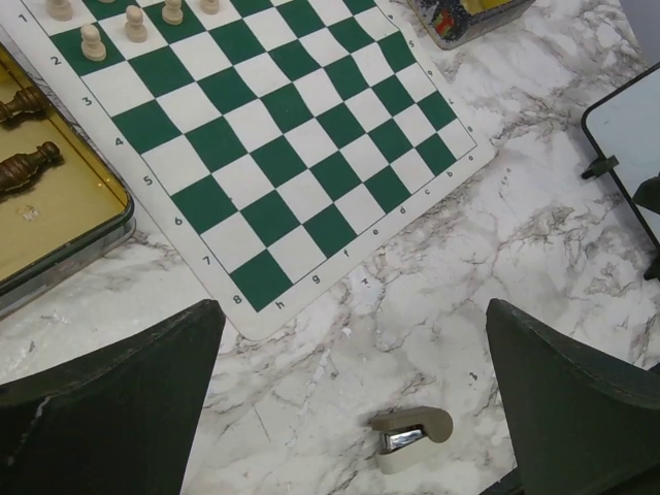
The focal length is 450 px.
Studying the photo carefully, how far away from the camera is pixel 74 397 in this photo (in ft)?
0.261

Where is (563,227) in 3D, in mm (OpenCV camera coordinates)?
(270, -23, 492)

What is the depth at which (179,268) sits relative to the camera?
0.344m

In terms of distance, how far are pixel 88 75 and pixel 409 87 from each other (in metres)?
0.289

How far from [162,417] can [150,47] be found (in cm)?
35.3

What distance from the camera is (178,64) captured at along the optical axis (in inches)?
15.10

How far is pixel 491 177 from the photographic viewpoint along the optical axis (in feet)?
1.550

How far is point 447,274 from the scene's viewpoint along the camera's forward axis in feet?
1.385

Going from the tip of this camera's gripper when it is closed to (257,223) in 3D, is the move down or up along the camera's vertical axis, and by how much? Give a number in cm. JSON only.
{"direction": "up", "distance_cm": 4.0}

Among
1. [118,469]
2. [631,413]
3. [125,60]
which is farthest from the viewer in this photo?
[125,60]

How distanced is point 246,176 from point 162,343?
0.282 meters

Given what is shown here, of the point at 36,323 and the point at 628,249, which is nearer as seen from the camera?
the point at 36,323

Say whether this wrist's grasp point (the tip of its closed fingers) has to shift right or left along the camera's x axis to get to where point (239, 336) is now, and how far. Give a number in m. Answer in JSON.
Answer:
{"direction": "left", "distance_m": 0.075}

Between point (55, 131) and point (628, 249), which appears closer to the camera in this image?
point (55, 131)

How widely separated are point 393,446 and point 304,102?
30.5 cm

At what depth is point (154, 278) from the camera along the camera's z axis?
0.337 metres

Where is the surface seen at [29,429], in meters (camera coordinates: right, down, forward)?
(-0.044, 0.027, 0.070)

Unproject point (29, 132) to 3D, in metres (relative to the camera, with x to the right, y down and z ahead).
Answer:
(-0.208, -0.080, 0.332)

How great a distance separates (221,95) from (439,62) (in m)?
0.249

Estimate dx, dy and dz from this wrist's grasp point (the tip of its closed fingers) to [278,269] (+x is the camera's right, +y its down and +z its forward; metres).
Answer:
(-0.048, -0.003, 0.219)

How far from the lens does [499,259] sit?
1.471ft

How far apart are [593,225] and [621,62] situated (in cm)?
29.5

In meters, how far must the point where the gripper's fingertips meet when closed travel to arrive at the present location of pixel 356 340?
0.234

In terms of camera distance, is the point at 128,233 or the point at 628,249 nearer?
the point at 128,233

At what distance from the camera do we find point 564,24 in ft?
1.947

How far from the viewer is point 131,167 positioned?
1.146 ft

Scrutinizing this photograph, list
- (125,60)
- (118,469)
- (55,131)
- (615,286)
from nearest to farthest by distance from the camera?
(118,469) → (55,131) → (125,60) → (615,286)
